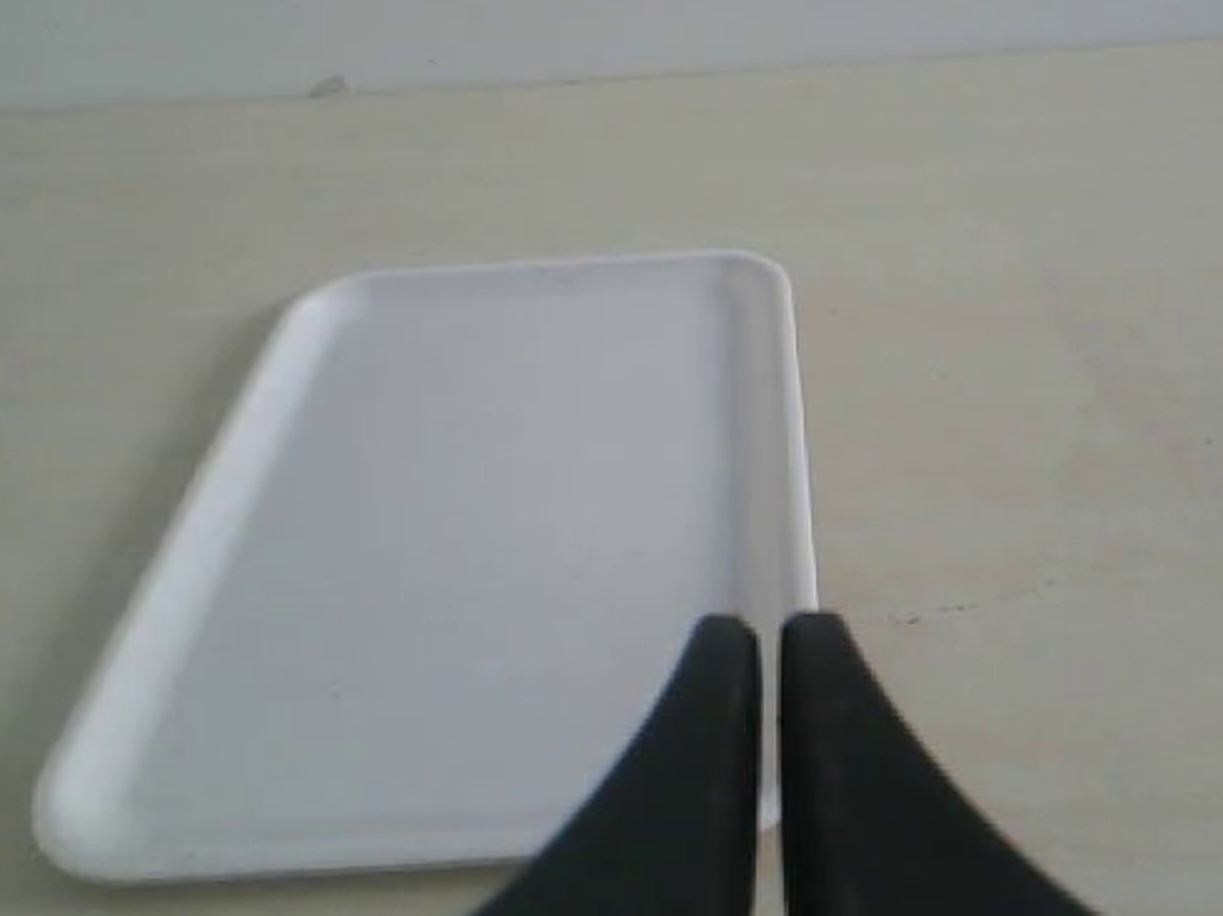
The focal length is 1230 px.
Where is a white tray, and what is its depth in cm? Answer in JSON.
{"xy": [480, 485], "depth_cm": 40.7}
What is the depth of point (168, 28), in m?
0.66
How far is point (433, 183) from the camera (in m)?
0.59
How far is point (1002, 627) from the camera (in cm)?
34.6
